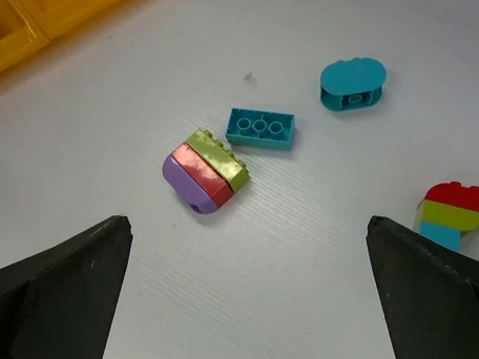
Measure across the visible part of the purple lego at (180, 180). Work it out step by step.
Real size: about 6.3 cm
Endpoints: (164, 163), (210, 212)
Size in the image = sqrt((210 - 164)^2 + (212 - 163)^2) = 67 px
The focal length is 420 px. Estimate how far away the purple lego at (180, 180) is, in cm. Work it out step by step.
Distance from the camera = focal length * real size / size in the image = 420 * 6.3 / 67 = 39.5 cm
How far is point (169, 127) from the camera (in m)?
0.442
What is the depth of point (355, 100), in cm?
40.7
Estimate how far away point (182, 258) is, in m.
0.385
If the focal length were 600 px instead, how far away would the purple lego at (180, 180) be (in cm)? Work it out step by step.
Distance from the camera = focal length * real size / size in the image = 600 * 6.3 / 67 = 56.4 cm
